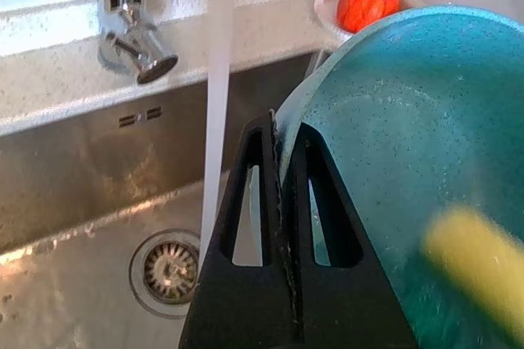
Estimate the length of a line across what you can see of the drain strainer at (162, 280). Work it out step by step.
Real span ≈ 10.8 cm
Edge pixels: (162, 315), (164, 231)
Apparent span = √((164 - 162)² + (315 - 231)²) = 84 px
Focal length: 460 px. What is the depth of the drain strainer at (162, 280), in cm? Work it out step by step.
Distance from the camera = focal length × real span / apparent span = 460 × 10.8 / 84 = 59.1 cm
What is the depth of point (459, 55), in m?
0.159
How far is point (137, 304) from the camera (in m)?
0.546
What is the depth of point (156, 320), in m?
0.537
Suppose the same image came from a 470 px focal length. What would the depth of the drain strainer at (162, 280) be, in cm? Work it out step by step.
Distance from the camera = focal length × real span / apparent span = 470 × 10.8 / 84 = 60.4 cm
